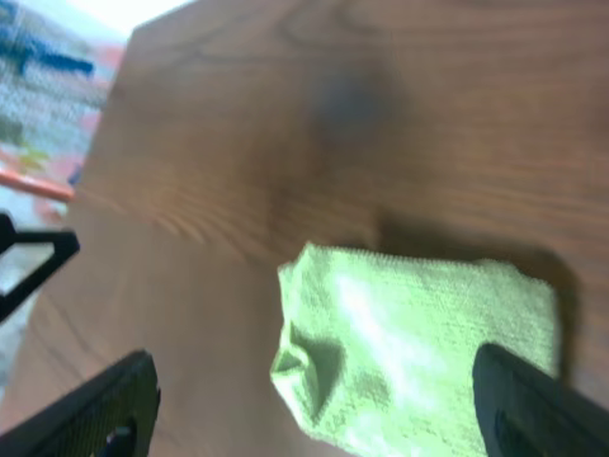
### Of the two, pixel (x=503, y=175) and pixel (x=52, y=74), which one is farther back? Answer in a sentence.
Checking pixel (x=503, y=175) against pixel (x=52, y=74), the farther from the camera turns out to be pixel (x=52, y=74).

### I need to know which of pixel (x=119, y=218) and pixel (x=411, y=406) is farther from the camera. Answer in a sentence.
Checking pixel (x=119, y=218) against pixel (x=411, y=406), the farther from the camera turns out to be pixel (x=119, y=218).

### What is the depth value of pixel (x=333, y=401) in centimetres? Roughly is fine. Answer in a sentence.
The range from the camera to pixel (x=333, y=401) is 23 centimetres.

### What's the z-distance of pixel (x=91, y=354) from the camera in centimetres? Roughly is fine. Answer in a sentence.
In this image, the depth of pixel (x=91, y=354) is roughly 56 centimetres.

### How far off is pixel (x=256, y=399) from whoever took this picture in centimetres? Roughly is fine. Answer in a sentence.
By my estimate, pixel (x=256, y=399) is 33 centimetres from the camera.

